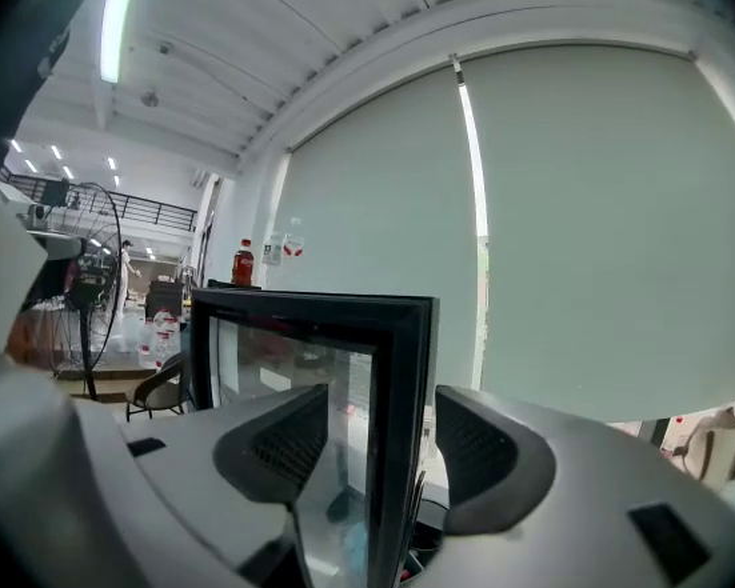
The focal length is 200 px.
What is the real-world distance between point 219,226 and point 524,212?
371.0 centimetres

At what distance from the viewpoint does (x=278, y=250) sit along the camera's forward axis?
662mm

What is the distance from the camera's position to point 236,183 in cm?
240.7

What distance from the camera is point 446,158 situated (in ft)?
2.768

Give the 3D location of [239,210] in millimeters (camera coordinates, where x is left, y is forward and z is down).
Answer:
(1507, 2077, -973)

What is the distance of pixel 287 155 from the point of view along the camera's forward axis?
187.6 cm

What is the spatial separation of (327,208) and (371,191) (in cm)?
39.1

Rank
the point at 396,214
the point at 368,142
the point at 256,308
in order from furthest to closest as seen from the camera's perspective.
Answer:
the point at 368,142 → the point at 396,214 → the point at 256,308

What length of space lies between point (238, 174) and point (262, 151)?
80.8 centimetres

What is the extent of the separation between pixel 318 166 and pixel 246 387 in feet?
5.844

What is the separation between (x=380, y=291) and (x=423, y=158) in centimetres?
74.6

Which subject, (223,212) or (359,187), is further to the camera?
(223,212)

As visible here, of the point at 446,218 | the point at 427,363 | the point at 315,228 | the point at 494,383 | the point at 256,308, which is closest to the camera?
the point at 427,363

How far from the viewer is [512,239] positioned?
66.3cm

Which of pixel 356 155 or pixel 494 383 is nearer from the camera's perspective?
pixel 494 383

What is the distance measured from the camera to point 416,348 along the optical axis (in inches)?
4.62

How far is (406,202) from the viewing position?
0.976 metres

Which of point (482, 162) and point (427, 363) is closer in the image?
point (427, 363)

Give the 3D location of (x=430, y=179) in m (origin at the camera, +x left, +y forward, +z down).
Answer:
(-0.305, 0.897, -0.572)

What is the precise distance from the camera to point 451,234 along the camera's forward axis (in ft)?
2.705

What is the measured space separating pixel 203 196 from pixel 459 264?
830.7 centimetres

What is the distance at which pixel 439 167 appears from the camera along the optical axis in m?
0.866

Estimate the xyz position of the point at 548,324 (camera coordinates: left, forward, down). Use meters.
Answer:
(-0.652, 0.569, 0.113)
